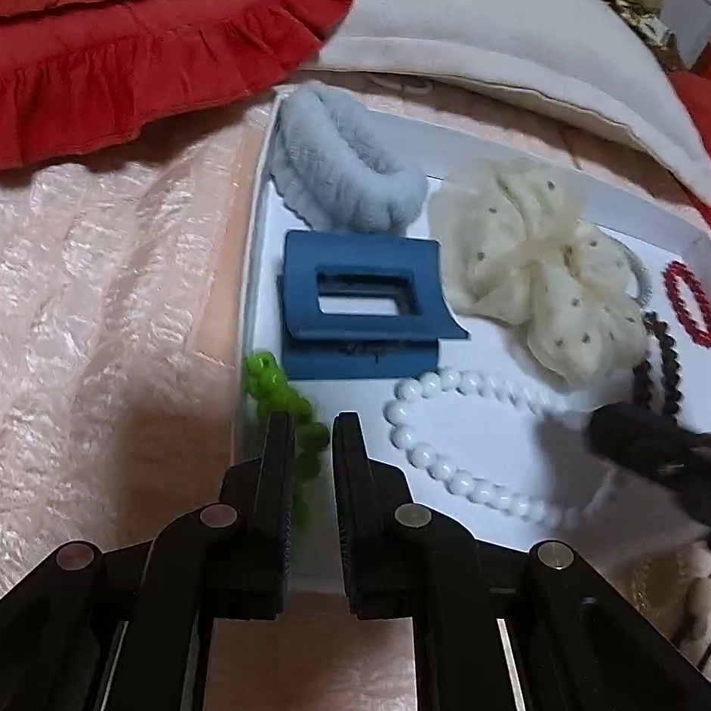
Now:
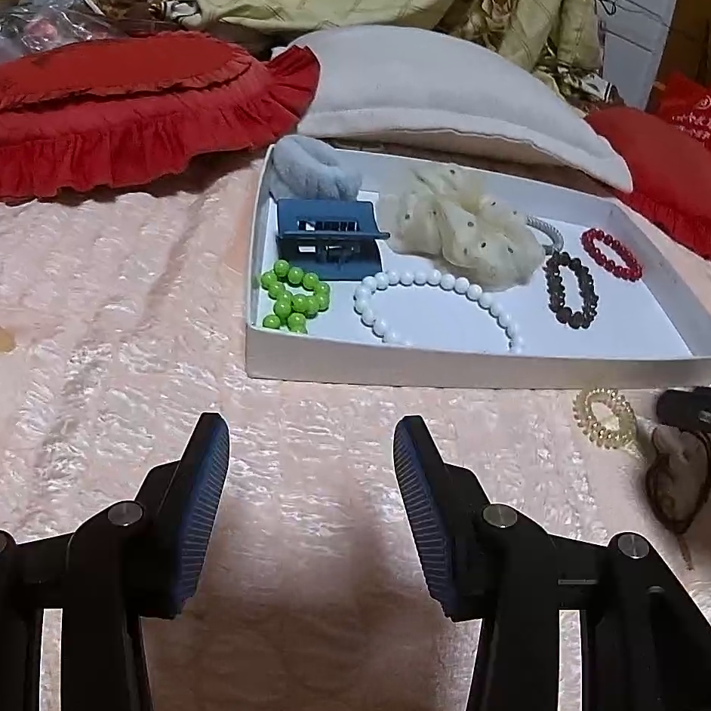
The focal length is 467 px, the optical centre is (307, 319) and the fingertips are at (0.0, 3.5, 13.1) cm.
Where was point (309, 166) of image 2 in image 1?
[344, 168]
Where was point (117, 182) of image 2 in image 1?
[30, 158]
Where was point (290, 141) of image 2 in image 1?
[310, 98]
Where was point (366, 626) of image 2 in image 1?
out of view
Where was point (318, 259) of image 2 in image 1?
[347, 350]
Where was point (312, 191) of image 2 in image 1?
[344, 212]
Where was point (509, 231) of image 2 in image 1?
[611, 300]
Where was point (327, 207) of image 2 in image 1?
[366, 252]
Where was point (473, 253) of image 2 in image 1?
[570, 350]
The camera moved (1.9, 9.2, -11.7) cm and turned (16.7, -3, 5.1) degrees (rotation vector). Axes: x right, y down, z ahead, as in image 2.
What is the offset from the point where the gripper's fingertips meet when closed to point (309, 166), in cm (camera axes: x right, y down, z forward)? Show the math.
In image 1: (344, 168)
Lens distortion: small
Without the rotation = (344, 168) rotated by (-16.7, 3, -5.1) degrees = (359, 305)
Parallax in y = 305 - 166 = 139 px
Pixels from centre = 305 - 319 = -14 px
Depth = (focal length * move down - pixels from centre * move ahead) / parallax = (467 * 9.2 - (-14) * (-11.7)) / 139 = (4296.4 - 163.8) / 139 = 4132.6 / 139 = 29.7 cm
Right of the camera: about 0.1 cm
Down from the camera: about -10.1 cm
Offset = (right, down, depth) - fingertips = (0.1, -10.1, 29.7) - (0.0, 3.5, 13.1) = (0.1, -13.6, 16.6) cm
Would closing now pinch that exact spot? no
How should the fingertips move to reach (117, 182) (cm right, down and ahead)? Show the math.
In image 1: (30, 158)
Lens distortion: significant, but it mostly cancels in the depth
Without the rotation = (30, 158) rotated by (-16.7, 3, -5.1) degrees = (68, 324)
Parallax in y = 324 - 182 = 142 px
Pixels from centre = 324 - 319 = 5 px
Depth = (focal length * move down - pixels from centre * move ahead) / parallax = (467 * 9.2 - 5 * (-11.7)) / 142 = (4296.4 - (-58.5)) / 142 = 4354.9 / 142 = 30.7 cm
Right of the camera: about -13.8 cm
Down from the camera: about -9.9 cm
Offset = (right, down, depth) - fingertips = (-13.8, -9.9, 30.7) - (0.0, 3.5, 13.1) = (-13.8, -13.4, 17.6) cm
Would closing now pinch that exact spot? no
